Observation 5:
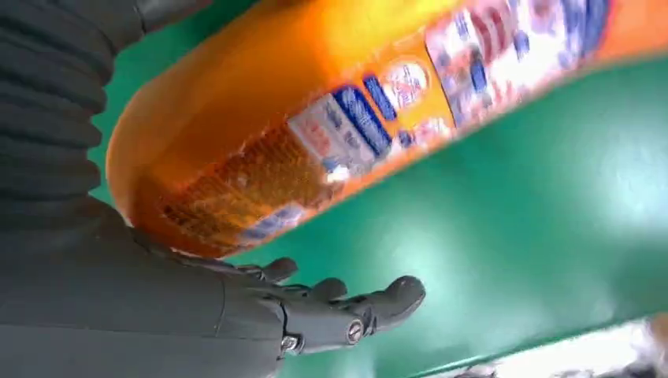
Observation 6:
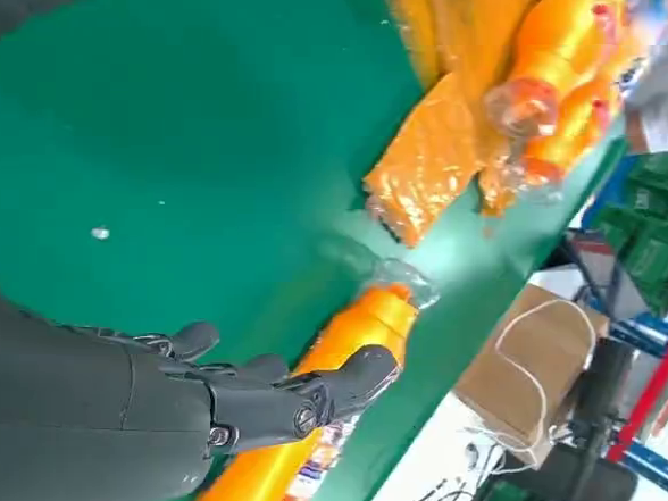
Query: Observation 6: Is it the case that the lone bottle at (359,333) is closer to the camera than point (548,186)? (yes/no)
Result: yes
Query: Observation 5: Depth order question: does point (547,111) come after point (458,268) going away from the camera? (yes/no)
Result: no
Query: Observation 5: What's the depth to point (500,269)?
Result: 14.7 inches
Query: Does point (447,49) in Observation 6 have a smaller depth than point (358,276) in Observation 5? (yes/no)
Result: no
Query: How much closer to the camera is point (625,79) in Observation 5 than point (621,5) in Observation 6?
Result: 9.7 inches
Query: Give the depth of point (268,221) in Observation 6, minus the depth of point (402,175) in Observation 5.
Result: 4.6 inches
